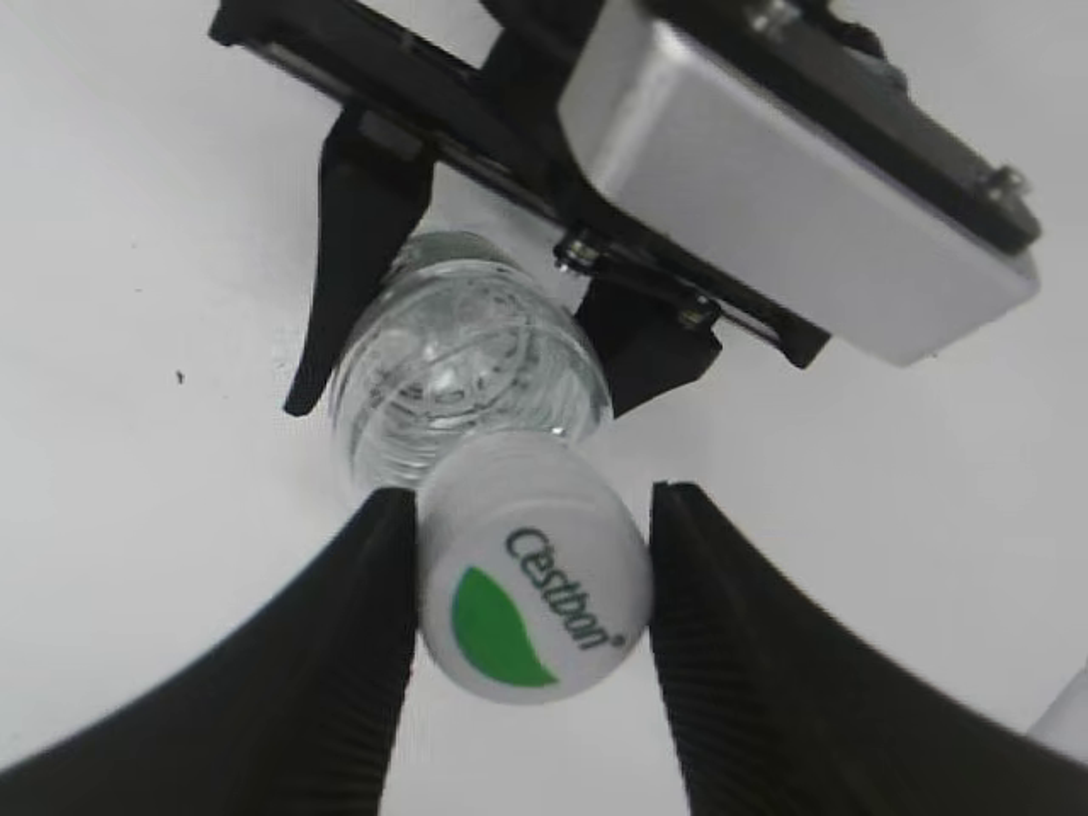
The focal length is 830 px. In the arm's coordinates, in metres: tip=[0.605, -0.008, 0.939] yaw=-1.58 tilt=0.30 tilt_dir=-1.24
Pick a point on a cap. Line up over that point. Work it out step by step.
Cap: pixel (531, 592)
Going straight down, the gripper lands at: (540, 551)
Error right in the image: about -0.007 m
Error up in the image: about 0.005 m, after correcting for the viewing angle (in raw pixels, the point is below the landing spot)
Image right, in the arm's axes = (cos(yaw), sin(yaw)) = (cos(-1.58), sin(-1.58)) = (-0.009, -1.000)
Image up, in the arm's axes = (-sin(yaw), cos(yaw)) = (1.000, -0.009)
Move = error right * image right + error up * image up = -0.007 * (-0.009, -1.000) + 0.005 * (1.000, -0.009) = (0.005, 0.007) m
New position = tip + move = (0.605, -0.008) + (0.005, 0.007) = (0.610, -0.001) m
Length of the move = sqrt(0.005^2 + 0.007^2) = 0.009 m
Lined up before moving (within 0.02 m)? 0.009 < 0.02, so yes
